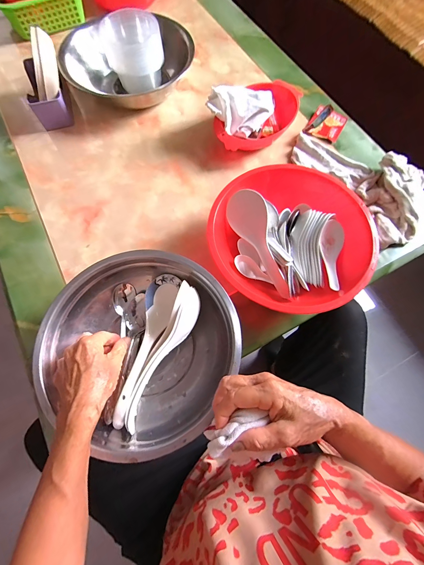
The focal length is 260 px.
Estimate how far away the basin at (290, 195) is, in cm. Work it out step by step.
Edge pixels: (206, 239), (377, 239)
Real span ≈ 28.3 cm
Apparent span = 377 - 206 = 171 px
Distance from the camera = focal length · real span / apparent span = 260 · 28.3 / 171 = 43.0 cm
